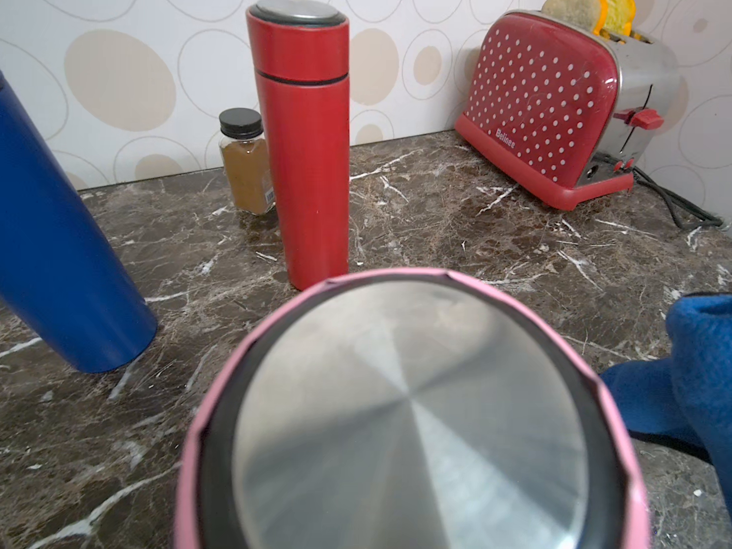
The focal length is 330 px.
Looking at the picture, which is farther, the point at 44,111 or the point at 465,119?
the point at 465,119

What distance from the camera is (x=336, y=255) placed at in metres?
0.33

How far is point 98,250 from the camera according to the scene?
0.817 ft

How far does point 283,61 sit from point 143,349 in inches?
9.69

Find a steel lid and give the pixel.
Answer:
[410,427]

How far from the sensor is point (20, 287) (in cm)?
22.1

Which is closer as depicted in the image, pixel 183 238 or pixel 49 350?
pixel 49 350

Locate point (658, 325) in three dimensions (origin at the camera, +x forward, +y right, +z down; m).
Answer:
(0.342, 0.330, 0.053)

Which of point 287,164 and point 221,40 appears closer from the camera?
point 287,164

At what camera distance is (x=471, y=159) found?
0.56 meters

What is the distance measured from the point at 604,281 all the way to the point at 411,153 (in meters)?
0.34

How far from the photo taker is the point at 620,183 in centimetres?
47.4

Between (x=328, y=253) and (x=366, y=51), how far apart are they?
0.38 m

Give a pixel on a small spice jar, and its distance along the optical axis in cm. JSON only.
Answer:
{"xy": [246, 159], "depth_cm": 37.8}

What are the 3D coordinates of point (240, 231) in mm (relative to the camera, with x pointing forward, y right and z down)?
(412, -145, -47)

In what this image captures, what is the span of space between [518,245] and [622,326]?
145 mm

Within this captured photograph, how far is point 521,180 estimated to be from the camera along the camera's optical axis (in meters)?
0.49

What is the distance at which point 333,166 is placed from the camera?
261 millimetres

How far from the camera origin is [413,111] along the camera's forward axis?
24.68 inches
